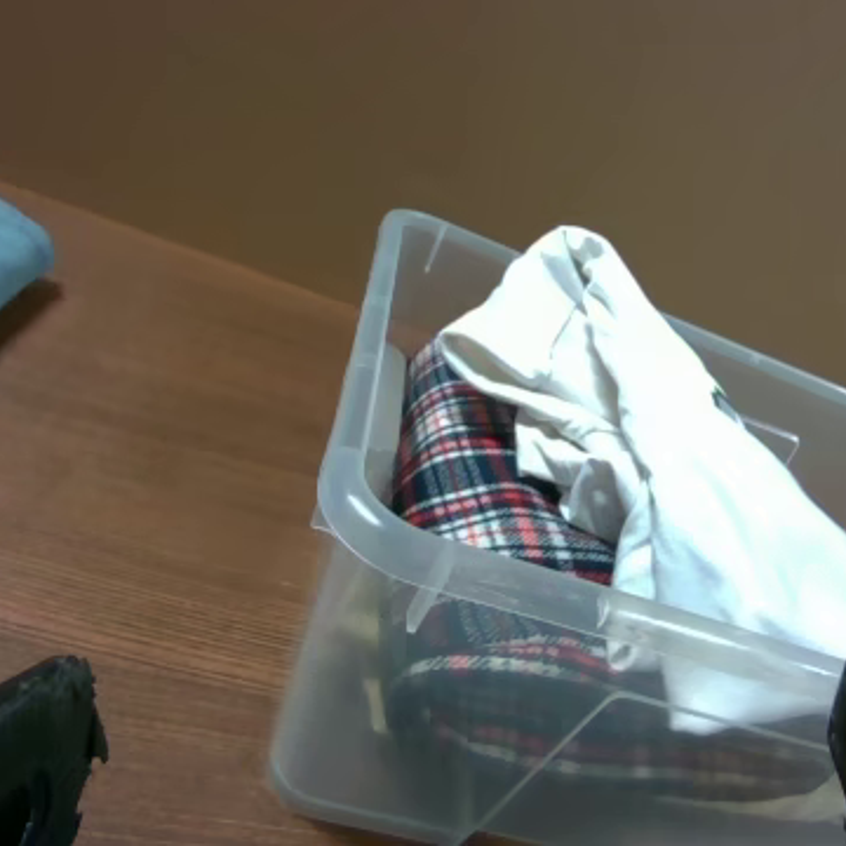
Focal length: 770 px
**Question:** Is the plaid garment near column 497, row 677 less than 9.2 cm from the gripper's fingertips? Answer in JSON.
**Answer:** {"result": false}

